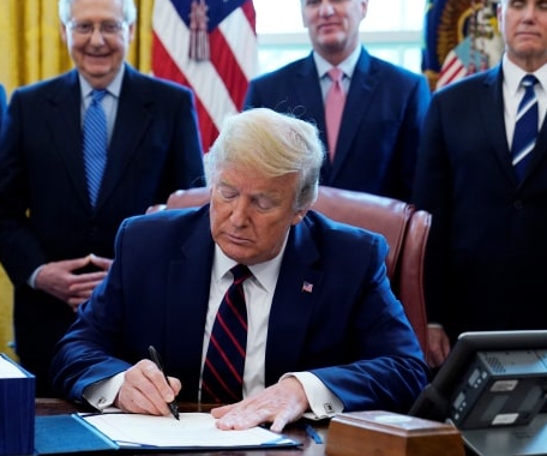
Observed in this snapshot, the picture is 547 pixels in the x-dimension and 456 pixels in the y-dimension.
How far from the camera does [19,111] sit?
4447 mm

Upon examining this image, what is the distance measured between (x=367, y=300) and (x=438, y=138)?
4.57ft

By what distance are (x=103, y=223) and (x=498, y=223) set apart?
1420 millimetres

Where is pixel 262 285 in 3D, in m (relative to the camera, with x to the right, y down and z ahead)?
(-0.03, 0.15, 3.02)

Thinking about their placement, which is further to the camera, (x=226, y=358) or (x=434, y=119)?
(x=434, y=119)

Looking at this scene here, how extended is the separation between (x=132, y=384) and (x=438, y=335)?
1.80m

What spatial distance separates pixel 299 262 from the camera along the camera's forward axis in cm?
304

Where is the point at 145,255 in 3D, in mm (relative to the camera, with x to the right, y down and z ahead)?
(-335, 71, 3095)

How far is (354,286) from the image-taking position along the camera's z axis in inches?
119

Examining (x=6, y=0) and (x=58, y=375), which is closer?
(x=58, y=375)

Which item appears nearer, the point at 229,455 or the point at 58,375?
the point at 229,455

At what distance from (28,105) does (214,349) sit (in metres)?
1.83

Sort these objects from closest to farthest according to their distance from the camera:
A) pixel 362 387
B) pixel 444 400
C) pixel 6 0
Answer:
pixel 444 400, pixel 362 387, pixel 6 0

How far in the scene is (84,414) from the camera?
2616 millimetres

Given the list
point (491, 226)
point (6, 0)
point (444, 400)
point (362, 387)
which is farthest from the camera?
point (6, 0)

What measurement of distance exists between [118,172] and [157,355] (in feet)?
5.26

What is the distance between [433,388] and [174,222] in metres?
1.12

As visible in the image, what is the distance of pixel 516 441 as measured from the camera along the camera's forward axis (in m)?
2.28

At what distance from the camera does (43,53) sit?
19.0 ft

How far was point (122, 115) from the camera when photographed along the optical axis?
4376 millimetres

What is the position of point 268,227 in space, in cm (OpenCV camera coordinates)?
(-1, 0, 291)

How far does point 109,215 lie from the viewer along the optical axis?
4302 mm

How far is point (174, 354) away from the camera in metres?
2.99
